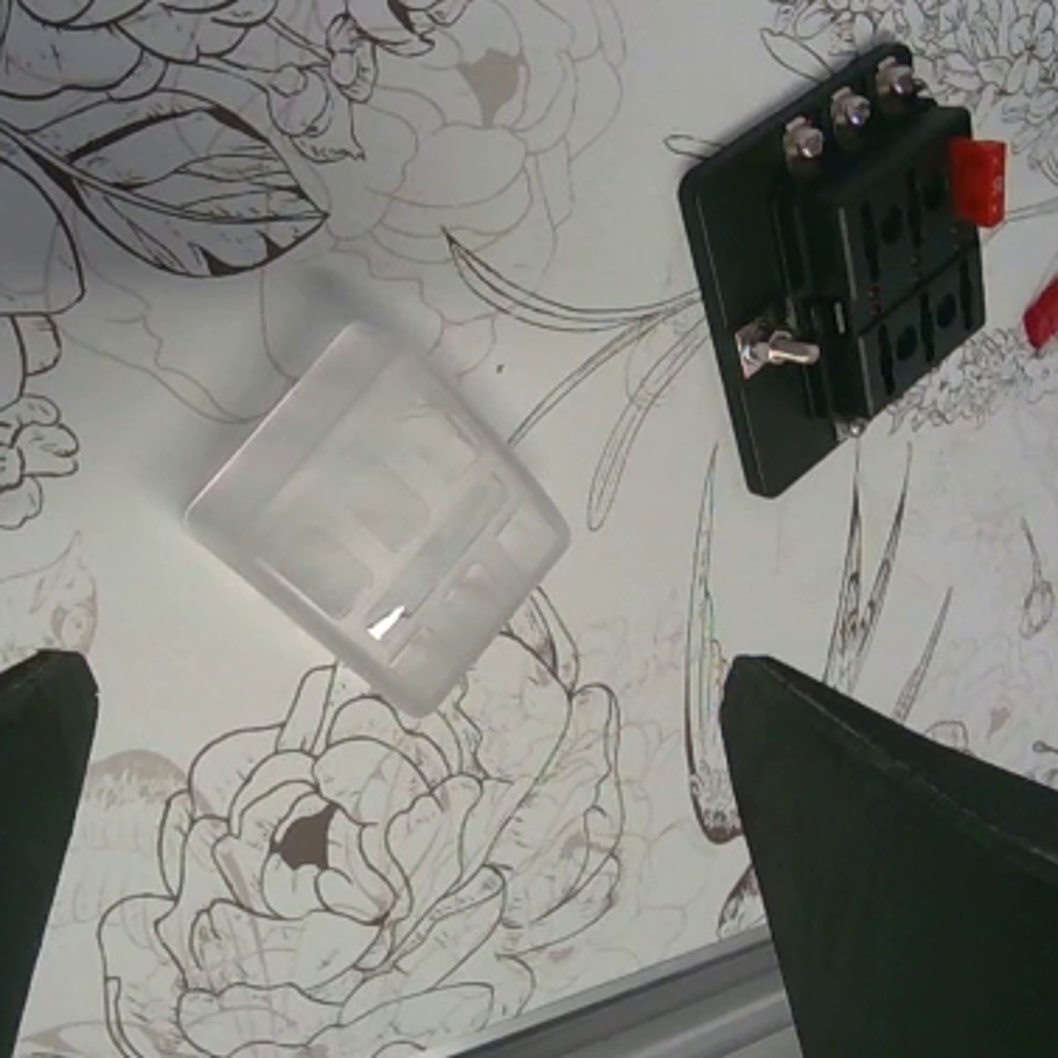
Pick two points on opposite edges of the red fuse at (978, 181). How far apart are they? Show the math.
Actual size ≈ 1.8 cm
Edges: (978, 141), (978, 225)
Size in the image = 225 - 141 = 84 px
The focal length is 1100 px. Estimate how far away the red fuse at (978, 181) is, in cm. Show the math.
Depth = focal length × actual size / size in the image = 1100 × 1.8 / 84 = 23.6 cm
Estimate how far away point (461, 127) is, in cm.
19.6
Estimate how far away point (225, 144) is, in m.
0.17
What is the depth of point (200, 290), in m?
0.18
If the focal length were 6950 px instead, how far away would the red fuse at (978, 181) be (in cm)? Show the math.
Depth = focal length × actual size / size in the image = 6950 × 1.8 / 84 = 148.9 cm
